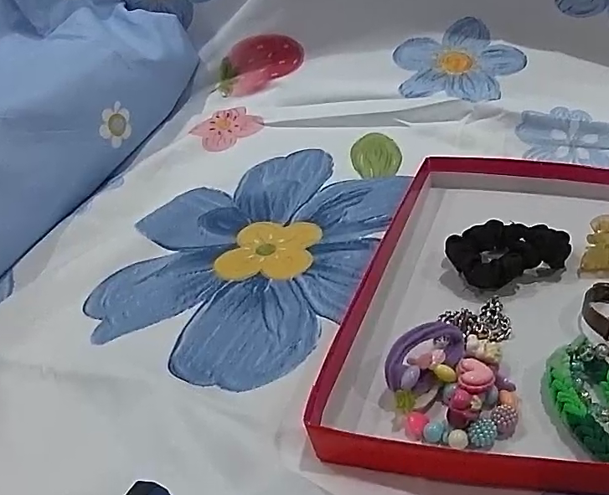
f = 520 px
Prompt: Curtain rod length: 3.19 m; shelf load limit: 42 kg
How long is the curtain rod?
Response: The curtain rod is 3.19 m long.

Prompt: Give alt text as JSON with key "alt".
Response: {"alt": "A red-rimmed box of hair ties and beaded accessories on a floral sheet"}

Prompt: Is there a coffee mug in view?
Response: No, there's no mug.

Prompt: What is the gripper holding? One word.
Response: Nothing

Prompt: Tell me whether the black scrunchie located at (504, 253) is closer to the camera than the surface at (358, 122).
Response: yep

